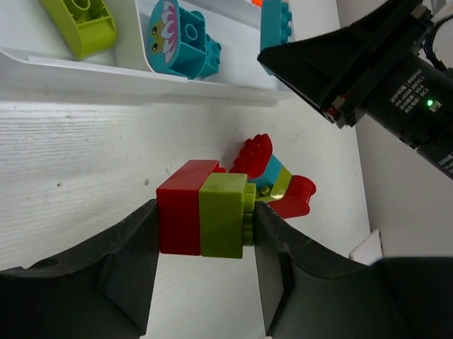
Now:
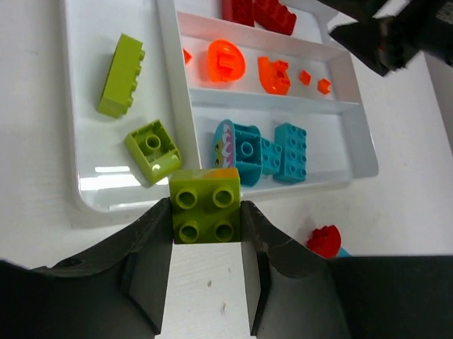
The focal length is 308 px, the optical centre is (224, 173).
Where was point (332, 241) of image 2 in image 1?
[264, 149]
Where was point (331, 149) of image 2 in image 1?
[261, 65]
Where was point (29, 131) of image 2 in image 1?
out of view
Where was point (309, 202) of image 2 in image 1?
[242, 113]
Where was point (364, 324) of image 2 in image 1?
on the gripper
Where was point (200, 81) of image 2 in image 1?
out of view
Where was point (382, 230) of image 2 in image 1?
[299, 150]
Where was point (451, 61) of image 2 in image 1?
moved
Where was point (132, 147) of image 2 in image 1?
[53, 2]
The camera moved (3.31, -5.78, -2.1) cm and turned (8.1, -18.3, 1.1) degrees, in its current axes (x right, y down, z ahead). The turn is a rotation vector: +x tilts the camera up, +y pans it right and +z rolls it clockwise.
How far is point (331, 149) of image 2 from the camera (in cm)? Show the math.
Match in image 1: (261, 65)
Lens distortion: small
With the camera's turn undone = (261, 65) rotated by (-8.1, 18.3, -1.1) degrees = (363, 103)
Parallax in y = 103 - 149 = -46 px
Pixels from centre = 103 - 173 = -70 px
Depth = (focal length * move down - pixels from centre * move ahead) / parallax = (308 * (-5.78) - (-70) * (-2.1)) / (-46) = (-1780.24 - 147) / (-46) = -1927.24 / (-46) = 41.9 cm
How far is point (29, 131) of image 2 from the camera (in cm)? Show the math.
Match in image 1: out of view, so can't triangulate
Depth by eye: about 23.7 cm
